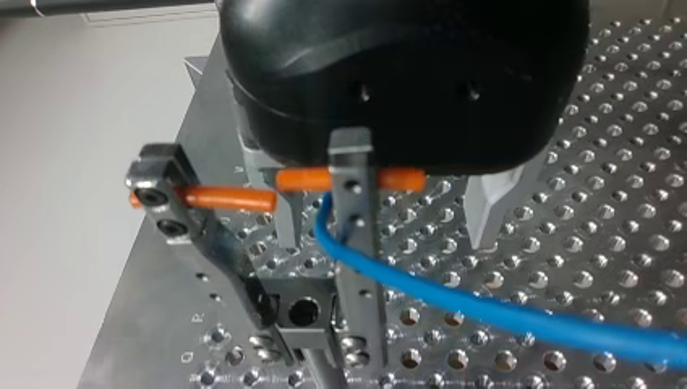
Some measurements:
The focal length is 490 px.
### Can you tell if the surface at (36, 85) is closer to the camera than the surface at (613, 287)?
No.

### quick check: the surface at (631, 261) or the surface at (193, 201) closer to cam? Reply in plain English.
Of the surface at (631, 261) and the surface at (193, 201), the lower depth value goes to the surface at (193, 201).

### Where along the depth axis is the surface at (127, 23), counting from the camera? Reply in plain English.
The photo places the surface at (127, 23) at a depth of 185.2 centimeters.

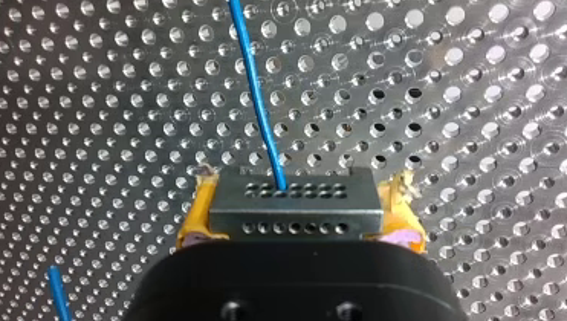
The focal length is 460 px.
### Can you tell if the surface at (142, 317) is closer to the camera than the surface at (20, 196)?
Yes.

### quick check: the grey connector seen at (292, 201) or the surface at (311, 135) closer to cam? Reply in plain English.
Of the grey connector seen at (292, 201) and the surface at (311, 135), the lower depth value goes to the grey connector seen at (292, 201).

### Where along the depth axis is the surface at (544, 16), counting from the camera? Reply in plain English.
The photo places the surface at (544, 16) at a depth of 21.8 centimeters.

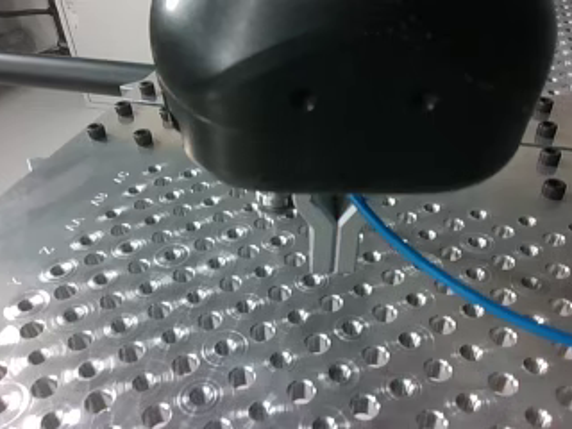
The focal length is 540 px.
### Can you tell if the surface at (15, 320) is closer to the camera than the surface at (2, 42)?
Yes.

### quick check: the surface at (417, 229) or the surface at (447, 376) closer to cam? Reply in plain English.
Of the surface at (417, 229) and the surface at (447, 376), the lower depth value goes to the surface at (447, 376).

### Where along the depth axis is the surface at (556, 185), counting from the camera? Reply in plain English.
The photo places the surface at (556, 185) at a depth of 24.8 centimeters.

